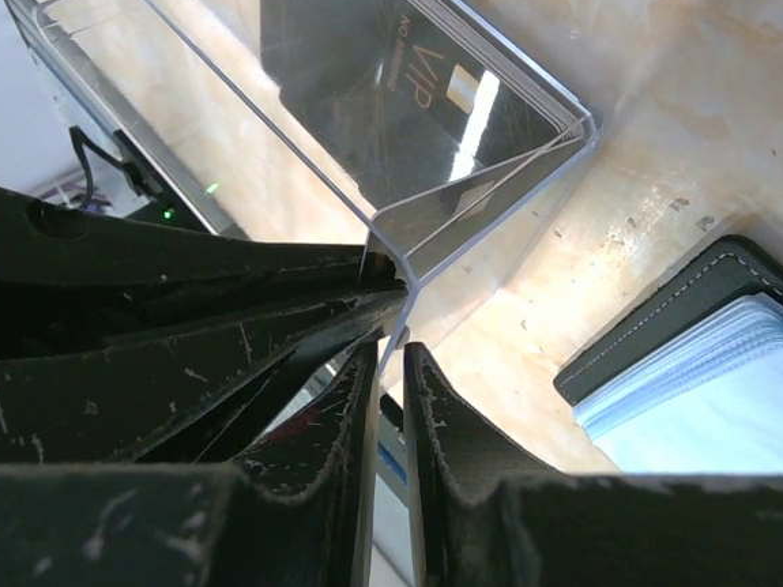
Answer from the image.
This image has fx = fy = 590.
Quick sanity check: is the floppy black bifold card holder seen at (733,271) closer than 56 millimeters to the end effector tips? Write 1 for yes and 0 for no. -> 0
